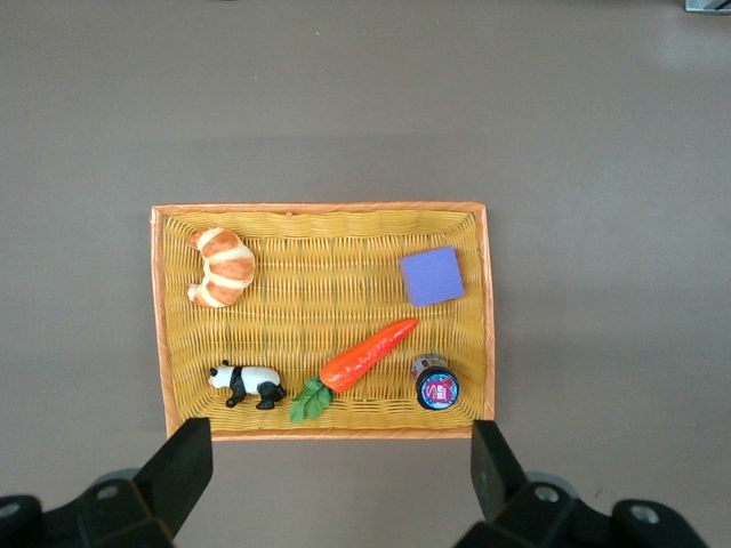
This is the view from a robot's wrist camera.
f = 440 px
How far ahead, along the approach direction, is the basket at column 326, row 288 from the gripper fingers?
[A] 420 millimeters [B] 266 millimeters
A
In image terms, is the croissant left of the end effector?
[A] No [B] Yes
B
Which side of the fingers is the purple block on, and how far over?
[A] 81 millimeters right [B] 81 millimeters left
A
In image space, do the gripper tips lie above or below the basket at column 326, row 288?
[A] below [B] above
A
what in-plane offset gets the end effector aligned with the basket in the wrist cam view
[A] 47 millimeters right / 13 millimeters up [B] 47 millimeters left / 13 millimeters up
B
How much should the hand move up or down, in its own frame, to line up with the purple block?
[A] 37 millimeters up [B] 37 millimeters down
A
